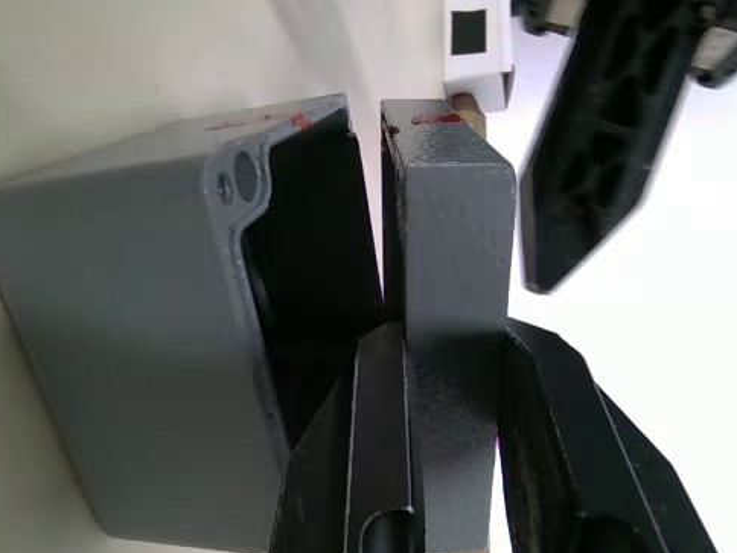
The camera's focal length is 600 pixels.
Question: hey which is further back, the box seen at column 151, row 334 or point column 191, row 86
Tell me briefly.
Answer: Looks like point column 191, row 86.

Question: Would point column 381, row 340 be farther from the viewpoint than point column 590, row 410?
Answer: yes

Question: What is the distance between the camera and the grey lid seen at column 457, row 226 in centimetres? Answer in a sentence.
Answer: It's 8.3 centimetres away.

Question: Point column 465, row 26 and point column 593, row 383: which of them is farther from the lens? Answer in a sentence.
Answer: Point column 465, row 26 is deeper.

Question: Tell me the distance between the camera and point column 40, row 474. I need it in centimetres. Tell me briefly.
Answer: 8.8 centimetres.

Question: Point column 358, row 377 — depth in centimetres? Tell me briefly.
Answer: Depth: 8.1 centimetres.

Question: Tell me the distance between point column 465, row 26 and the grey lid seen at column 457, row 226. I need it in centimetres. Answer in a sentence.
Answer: I get 66.4 centimetres.

